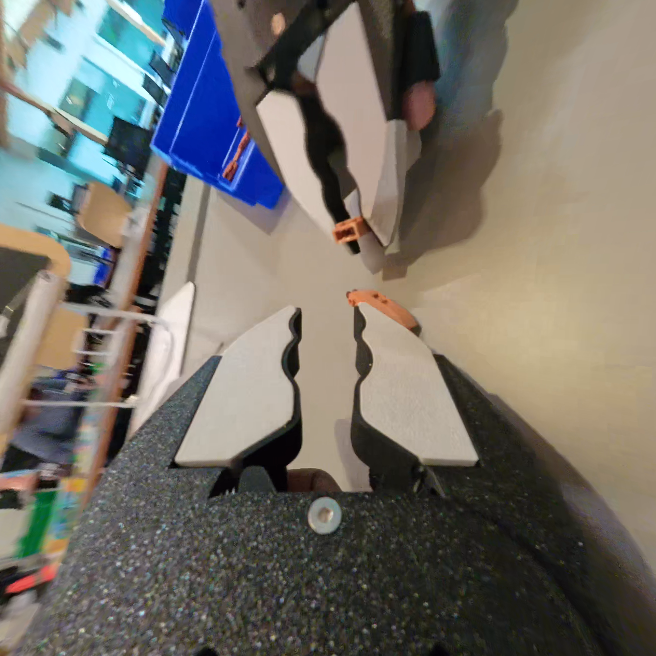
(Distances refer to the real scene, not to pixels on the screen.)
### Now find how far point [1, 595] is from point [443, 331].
246.9in.

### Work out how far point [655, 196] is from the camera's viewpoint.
3.8in.

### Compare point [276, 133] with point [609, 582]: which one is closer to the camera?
Point [609, 582].

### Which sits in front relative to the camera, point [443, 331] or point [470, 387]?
Point [470, 387].

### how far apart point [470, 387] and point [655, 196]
3.8in.

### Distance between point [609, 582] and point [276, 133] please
8.8in.

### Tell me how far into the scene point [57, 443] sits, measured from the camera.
66.2in.

